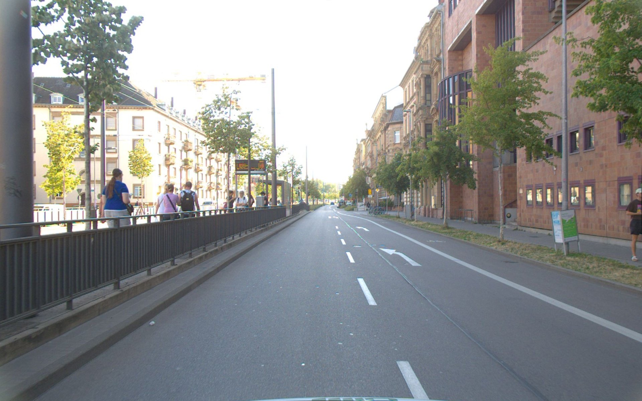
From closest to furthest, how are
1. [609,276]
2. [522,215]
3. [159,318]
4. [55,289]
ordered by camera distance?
1. [55,289]
2. [159,318]
3. [609,276]
4. [522,215]

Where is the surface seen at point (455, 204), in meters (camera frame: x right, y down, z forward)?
(10.36, 0.56, 43.10)

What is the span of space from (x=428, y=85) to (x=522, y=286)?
40.5 m

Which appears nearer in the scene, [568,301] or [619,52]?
[568,301]

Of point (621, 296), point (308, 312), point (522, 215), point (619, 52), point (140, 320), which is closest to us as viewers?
point (140, 320)

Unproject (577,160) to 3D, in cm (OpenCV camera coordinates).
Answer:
(960, -134, 2057)

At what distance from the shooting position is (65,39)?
28.1 feet

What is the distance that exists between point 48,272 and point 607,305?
794cm

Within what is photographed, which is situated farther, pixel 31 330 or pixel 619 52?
pixel 619 52

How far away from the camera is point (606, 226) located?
1848cm

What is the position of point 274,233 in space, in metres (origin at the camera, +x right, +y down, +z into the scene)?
(-2.34, 1.56, 24.40)

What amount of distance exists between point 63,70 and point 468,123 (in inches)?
593

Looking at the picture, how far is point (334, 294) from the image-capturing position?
921 centimetres

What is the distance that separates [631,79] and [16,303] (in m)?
11.9

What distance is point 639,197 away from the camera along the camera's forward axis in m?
13.5

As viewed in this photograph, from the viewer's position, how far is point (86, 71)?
836cm

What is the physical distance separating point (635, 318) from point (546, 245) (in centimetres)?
1074

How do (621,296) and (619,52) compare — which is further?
(619,52)

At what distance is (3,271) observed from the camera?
471 cm

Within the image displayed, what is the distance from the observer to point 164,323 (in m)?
6.79

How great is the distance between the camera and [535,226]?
2501 centimetres

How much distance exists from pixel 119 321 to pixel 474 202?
31.6 m

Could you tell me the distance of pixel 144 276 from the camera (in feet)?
28.9
